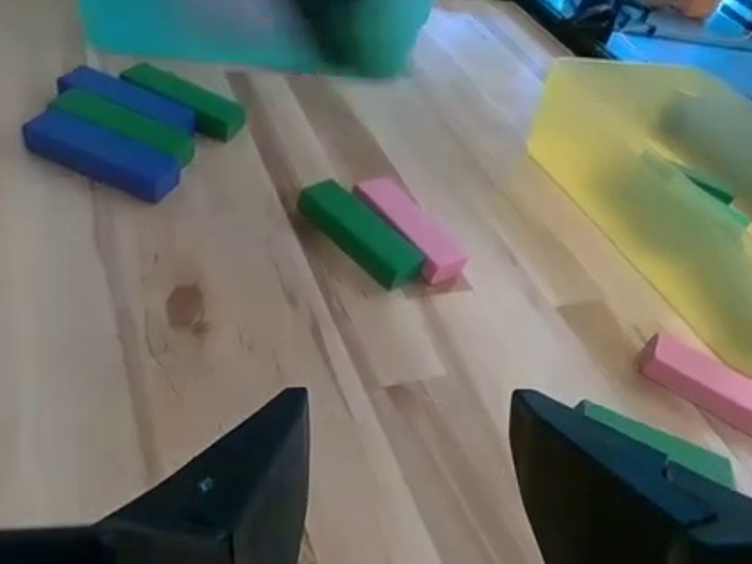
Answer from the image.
Prompt: When handing tools across in bottom-to-top image order, which of the pink block located at (677,366) or the green block located at (333,207) passes over first? Format: JSON
Response: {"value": "the pink block"}

Prompt: Turn this picture upside down. Is the green block located at (333,207) then on the left or right of the pink block located at (677,366)? Format: JSON
Response: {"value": "right"}

Prompt: Sweeping sideways from the photo's centre, which direction gets you to the blue block located at (75,143) before you hit the edge, right or left? Format: JSON
Response: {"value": "left"}

Prompt: If the gripper's shell got scuffed by the pink block located at (677,366), which side, left or right in the camera's view, would the scuff most likely be on? Format: JSON
Response: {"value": "right"}

Prompt: Which way would a fan aimed from the green block located at (333,207) at the blue block located at (75,143) push the air, right or left as seen by the camera? Format: JSON
Response: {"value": "left"}

